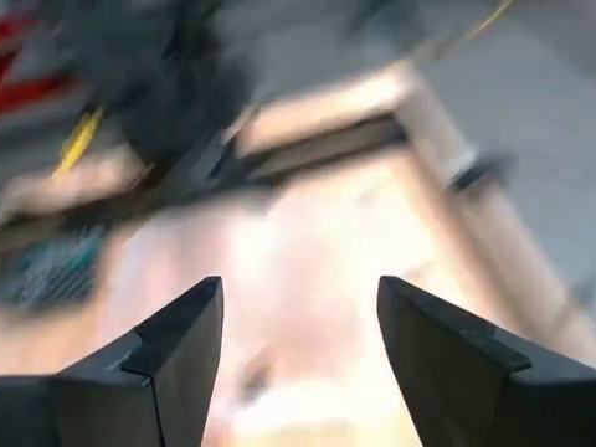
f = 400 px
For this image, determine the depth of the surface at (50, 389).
3.2cm
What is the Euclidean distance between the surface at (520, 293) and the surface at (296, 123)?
40.9cm
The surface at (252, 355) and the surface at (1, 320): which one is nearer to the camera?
The surface at (252, 355)
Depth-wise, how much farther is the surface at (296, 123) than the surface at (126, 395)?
62.7cm
